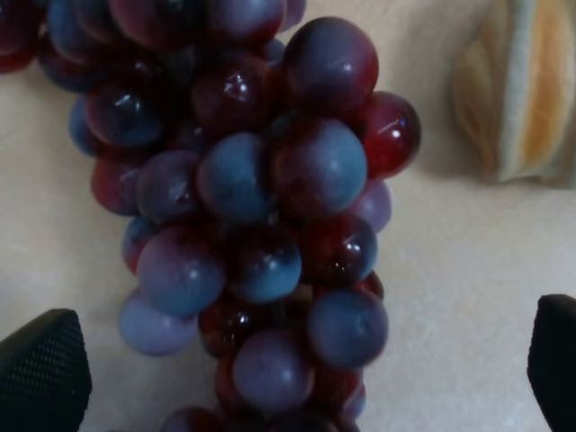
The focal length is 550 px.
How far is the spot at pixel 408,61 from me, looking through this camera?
173 mm
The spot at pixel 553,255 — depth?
180 mm
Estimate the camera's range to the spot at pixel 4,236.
176 mm
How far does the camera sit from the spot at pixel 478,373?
184 mm
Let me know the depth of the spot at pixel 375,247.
134 mm
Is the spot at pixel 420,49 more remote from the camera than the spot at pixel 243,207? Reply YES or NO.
YES
